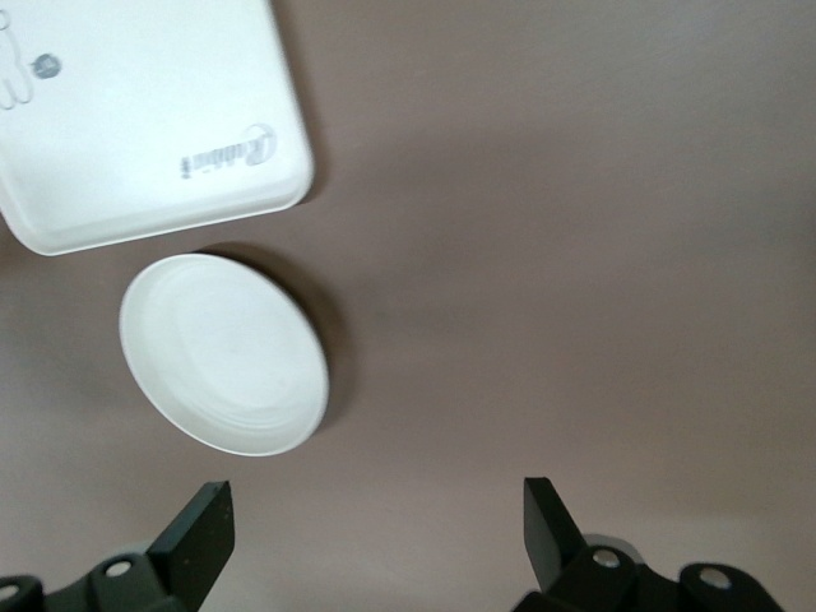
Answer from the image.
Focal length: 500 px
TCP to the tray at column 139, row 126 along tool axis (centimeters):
23.9
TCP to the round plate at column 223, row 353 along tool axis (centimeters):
28.8
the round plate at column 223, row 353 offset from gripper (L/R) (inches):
6.2 left
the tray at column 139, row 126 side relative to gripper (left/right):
left
